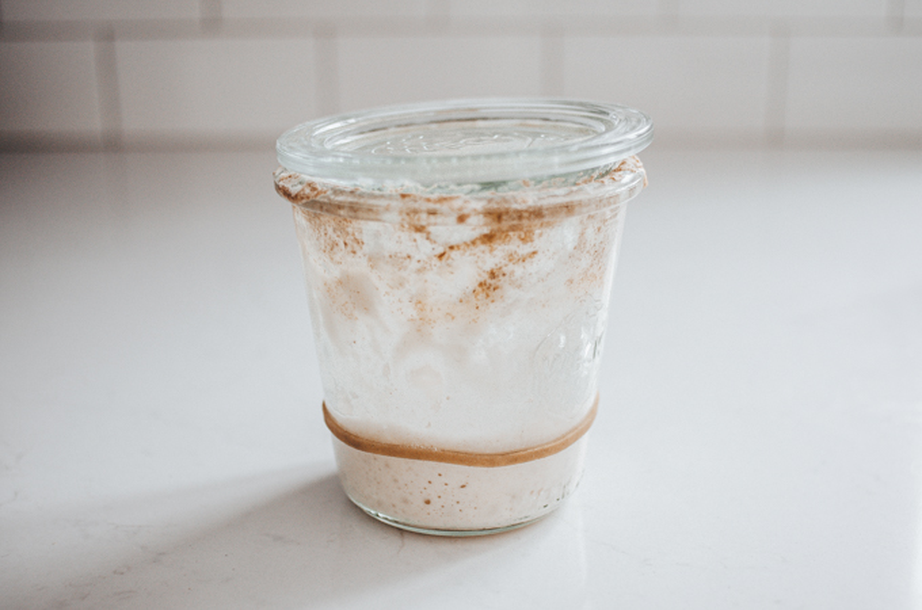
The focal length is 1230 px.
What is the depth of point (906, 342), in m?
0.471
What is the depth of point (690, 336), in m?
0.489
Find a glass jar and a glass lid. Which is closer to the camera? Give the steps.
Glass jar: pixel (463, 296), depth ~ 32.7 cm
Glass lid: pixel (465, 143), depth ~ 36.5 cm
Comparison: 32.7 < 36.5
Closer: glass jar
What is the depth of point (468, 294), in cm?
32.7
